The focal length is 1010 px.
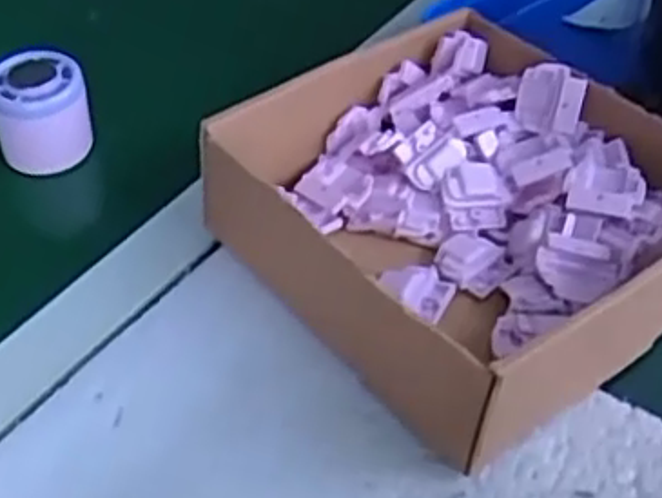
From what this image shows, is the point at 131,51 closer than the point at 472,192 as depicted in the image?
No

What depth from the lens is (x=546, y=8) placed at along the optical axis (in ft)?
2.378

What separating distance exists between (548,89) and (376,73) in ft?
0.318

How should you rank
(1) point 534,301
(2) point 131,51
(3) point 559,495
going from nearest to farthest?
(3) point 559,495, (1) point 534,301, (2) point 131,51

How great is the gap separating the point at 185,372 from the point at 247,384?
31mm

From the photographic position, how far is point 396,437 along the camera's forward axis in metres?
0.464

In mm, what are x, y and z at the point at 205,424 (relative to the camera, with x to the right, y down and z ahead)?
(-58, 81, 473)

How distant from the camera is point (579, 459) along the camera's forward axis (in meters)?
0.461

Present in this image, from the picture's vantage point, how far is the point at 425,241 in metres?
0.545

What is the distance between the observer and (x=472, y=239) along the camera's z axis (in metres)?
0.542

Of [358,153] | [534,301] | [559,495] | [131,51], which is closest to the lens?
[559,495]

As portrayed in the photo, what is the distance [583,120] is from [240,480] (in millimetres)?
278

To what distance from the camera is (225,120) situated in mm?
504

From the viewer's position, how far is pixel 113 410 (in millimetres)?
474

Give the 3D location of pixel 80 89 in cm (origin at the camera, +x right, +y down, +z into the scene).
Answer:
(-14.9, -9.5, 58.5)

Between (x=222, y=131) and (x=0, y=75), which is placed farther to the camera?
(x=0, y=75)

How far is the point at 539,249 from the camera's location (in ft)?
1.690

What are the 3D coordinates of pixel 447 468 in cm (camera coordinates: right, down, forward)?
(5.0, 9.4, 45.1)

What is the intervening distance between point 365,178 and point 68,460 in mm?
219

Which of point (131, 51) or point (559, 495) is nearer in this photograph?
point (559, 495)

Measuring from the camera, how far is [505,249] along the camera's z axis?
54.3 centimetres

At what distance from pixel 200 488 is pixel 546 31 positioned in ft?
1.427

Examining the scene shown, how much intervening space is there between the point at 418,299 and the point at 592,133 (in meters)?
0.141
